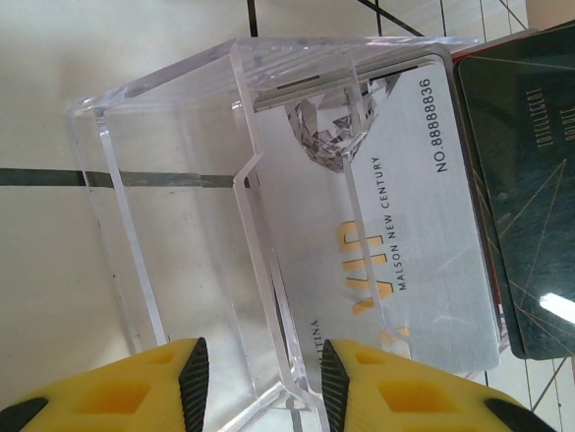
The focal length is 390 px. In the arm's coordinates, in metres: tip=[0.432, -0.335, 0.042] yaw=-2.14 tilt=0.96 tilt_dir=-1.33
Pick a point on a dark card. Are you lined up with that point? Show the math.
Dark card: at (526, 193)
Going straight down, the gripper lands at: (190, 342)
Offset right in the image: about 0.058 m
Offset up in the image: about 0.042 m
Image right, in the arm's axes = (cos(yaw), sin(yaw)) = (cos(-2.14), sin(-2.14)) = (-0.539, -0.842)
Image up, in the arm's axes = (-sin(yaw), cos(yaw)) = (0.842, -0.539)
Move = offset right * image right + offset up * image up = 0.058 * (-0.539, -0.842) + 0.042 * (0.842, -0.539) = (0.004, -0.071) m
Target = tip + move = (0.432, -0.335) + (0.004, -0.071) = (0.436, -0.406) m
Distance to move = sqrt(0.004^2 + (-0.071)^2) = 0.071 m
Lined up (within 0.02 m)? 0.071 >= 0.02, so no
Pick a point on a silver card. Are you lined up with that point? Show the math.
Silver card: at (388, 221)
Going straight down, the gripper lands at: (190, 342)
Offset right in the image: about 0.030 m
Offset up in the image: about 0.033 m
Image right, in the arm's axes = (cos(yaw), sin(yaw)) = (cos(-2.14), sin(-2.14)) = (-0.539, -0.842)
Image up, in the arm's axes = (-sin(yaw), cos(yaw)) = (0.842, -0.539)
Move = offset right * image right + offset up * image up = 0.030 * (-0.539, -0.842) + 0.033 * (0.842, -0.539) = (0.012, -0.043) m
Target = tip + move = (0.432, -0.335) + (0.012, -0.043) = (0.444, -0.378) m
Distance to move = sqrt(0.012^2 + (-0.043)^2) = 0.045 m
Lined up (within 0.02 m)? 0.045 >= 0.02, so no
